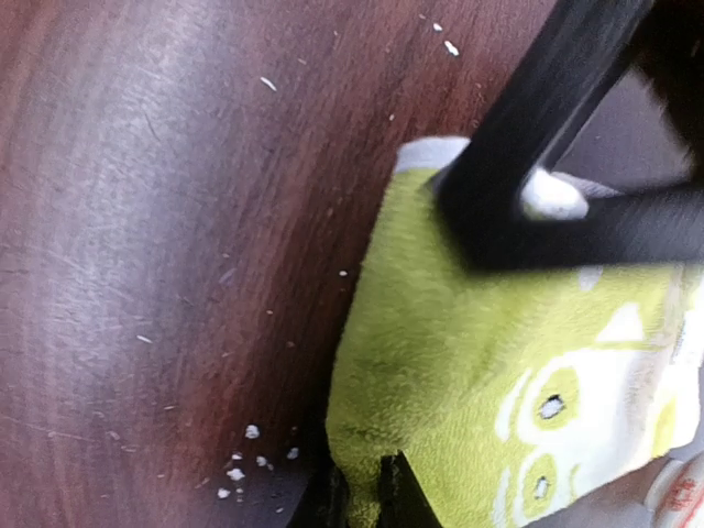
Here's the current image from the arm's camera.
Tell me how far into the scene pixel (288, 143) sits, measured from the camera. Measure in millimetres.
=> about 80 millimetres
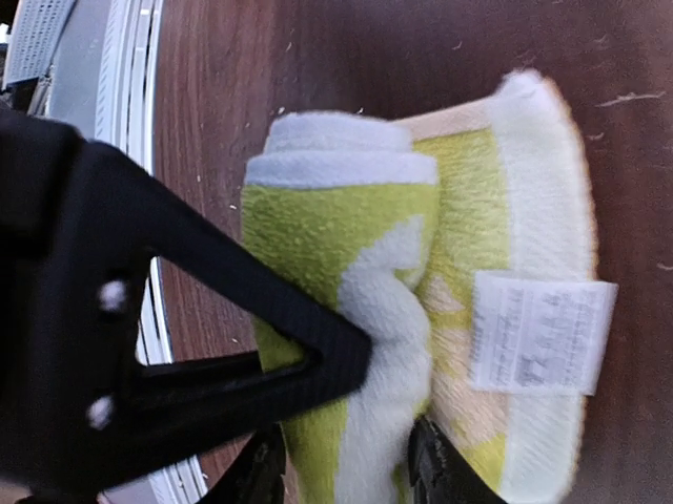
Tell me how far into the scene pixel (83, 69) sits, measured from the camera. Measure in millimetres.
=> about 320 millimetres
